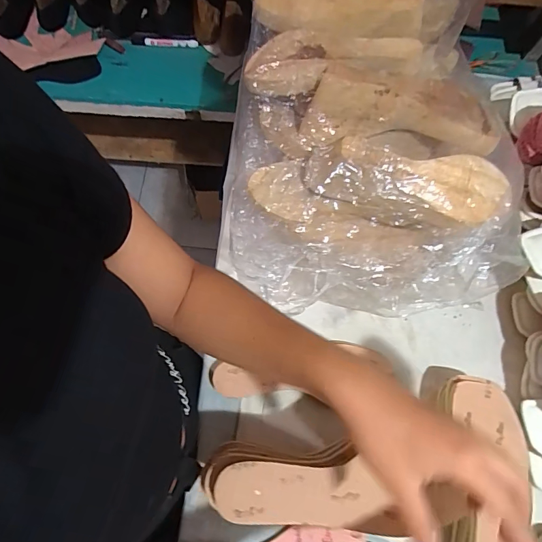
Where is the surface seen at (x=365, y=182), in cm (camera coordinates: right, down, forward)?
(9.8, -9.2, 42.1)

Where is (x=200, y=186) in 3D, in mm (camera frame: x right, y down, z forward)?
(-239, -283, 1365)

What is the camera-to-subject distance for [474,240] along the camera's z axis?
432 millimetres

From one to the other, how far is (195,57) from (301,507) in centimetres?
94.2

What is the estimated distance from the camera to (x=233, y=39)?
95.6 centimetres

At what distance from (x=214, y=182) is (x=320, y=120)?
3.133 feet

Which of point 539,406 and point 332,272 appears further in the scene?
point 539,406

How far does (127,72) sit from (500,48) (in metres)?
0.860

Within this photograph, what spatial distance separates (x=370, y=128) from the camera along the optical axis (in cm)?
48.4

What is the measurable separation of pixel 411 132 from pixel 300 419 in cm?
39.0

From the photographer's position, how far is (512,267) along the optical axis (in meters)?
0.496

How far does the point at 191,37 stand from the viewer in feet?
3.089

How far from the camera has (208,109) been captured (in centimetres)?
90.0

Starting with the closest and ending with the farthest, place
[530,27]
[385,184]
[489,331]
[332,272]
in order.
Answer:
[385,184] → [332,272] → [489,331] → [530,27]

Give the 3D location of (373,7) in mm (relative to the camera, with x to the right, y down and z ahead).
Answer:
(125, -322, 508)

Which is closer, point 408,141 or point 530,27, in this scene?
point 408,141

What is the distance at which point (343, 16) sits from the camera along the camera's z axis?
1.653 ft

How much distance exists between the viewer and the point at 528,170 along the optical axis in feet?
2.025

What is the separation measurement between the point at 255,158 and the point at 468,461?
0.365 m

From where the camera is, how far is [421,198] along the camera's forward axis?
41.8 cm

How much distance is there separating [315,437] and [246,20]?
0.918 meters

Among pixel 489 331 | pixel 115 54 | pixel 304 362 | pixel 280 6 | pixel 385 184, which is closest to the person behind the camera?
pixel 304 362

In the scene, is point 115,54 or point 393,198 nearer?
point 393,198
